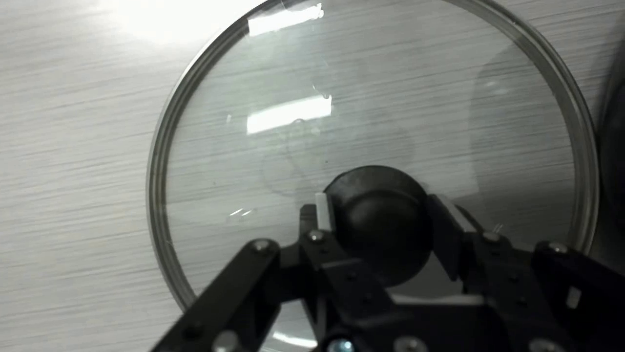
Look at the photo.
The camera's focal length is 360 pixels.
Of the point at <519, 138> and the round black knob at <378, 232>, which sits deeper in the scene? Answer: the point at <519, 138>
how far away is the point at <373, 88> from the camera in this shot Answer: 19.7 centimetres
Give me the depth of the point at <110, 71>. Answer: 20.0 centimetres
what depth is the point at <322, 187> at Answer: 21.0 centimetres
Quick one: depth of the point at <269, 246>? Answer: 11.7 centimetres
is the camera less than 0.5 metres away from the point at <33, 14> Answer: yes
